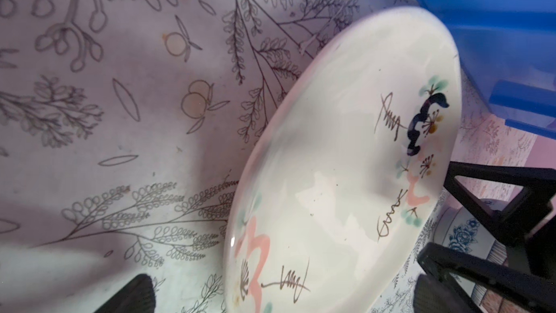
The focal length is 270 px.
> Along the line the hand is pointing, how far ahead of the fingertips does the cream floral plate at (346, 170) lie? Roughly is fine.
In the pointing direction, the distance still to close between the jaws and the cream floral plate at (346, 170) is 7 cm.
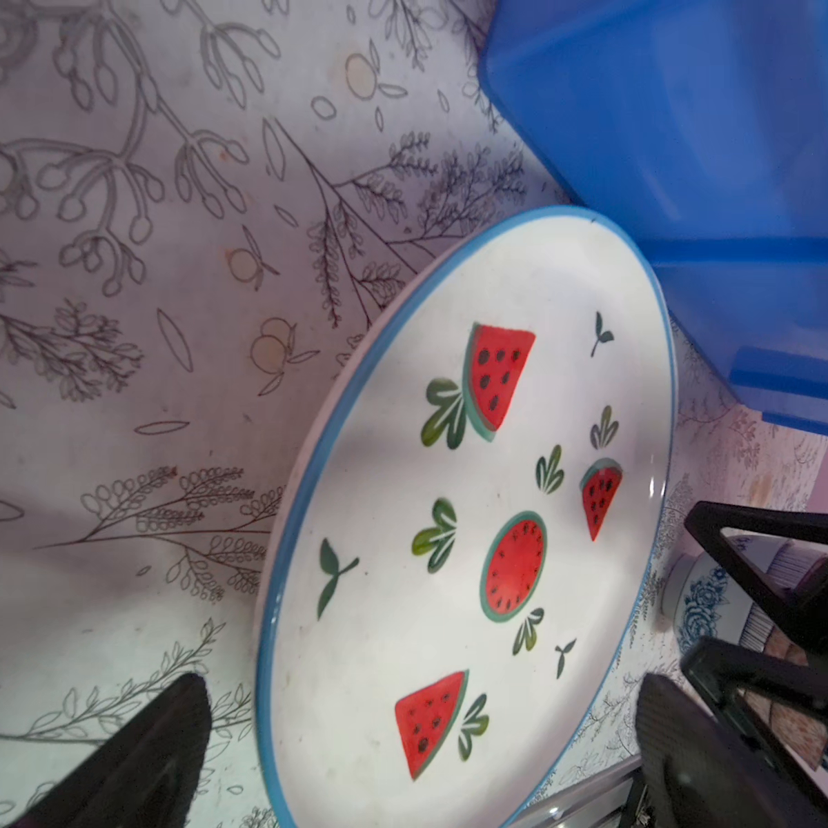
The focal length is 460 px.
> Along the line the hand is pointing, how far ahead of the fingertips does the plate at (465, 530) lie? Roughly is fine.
In the pointing direction, the distance still to close between the jaws and the plate at (465, 530) is 6 cm.
